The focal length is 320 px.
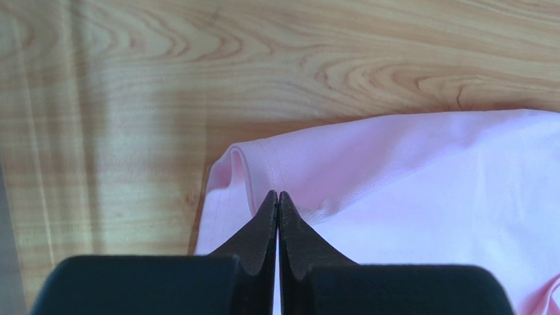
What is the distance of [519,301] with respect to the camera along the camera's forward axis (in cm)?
33.4

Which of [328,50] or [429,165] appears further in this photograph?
[429,165]

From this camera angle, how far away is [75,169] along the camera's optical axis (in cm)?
17.0

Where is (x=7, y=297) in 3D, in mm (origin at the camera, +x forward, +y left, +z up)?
(178, 156, -80)

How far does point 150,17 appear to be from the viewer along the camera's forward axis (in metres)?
0.161

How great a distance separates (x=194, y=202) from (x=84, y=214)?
6.2 centimetres

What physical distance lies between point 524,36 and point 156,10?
261 mm

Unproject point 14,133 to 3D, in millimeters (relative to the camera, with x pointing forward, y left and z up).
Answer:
(157, 134, 12)

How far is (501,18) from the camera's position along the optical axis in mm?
227

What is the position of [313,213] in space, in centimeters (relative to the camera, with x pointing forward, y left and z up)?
(22.2, -2.3, -4.0)

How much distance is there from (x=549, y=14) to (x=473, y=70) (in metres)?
0.076

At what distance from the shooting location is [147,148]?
0.179m

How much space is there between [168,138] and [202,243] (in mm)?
73

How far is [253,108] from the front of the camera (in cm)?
19.1

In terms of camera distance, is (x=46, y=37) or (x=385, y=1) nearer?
(x=46, y=37)

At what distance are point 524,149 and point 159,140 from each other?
0.963ft

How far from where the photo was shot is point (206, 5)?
16.8 centimetres

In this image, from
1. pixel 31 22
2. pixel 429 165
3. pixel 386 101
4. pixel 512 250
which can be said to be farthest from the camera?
pixel 512 250

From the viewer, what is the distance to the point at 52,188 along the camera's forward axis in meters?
0.169

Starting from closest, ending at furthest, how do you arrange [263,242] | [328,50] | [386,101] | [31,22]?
[263,242] → [31,22] → [328,50] → [386,101]

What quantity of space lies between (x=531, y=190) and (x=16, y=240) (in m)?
0.396

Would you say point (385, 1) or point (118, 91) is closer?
point (118, 91)

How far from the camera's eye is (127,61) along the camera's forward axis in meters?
0.164
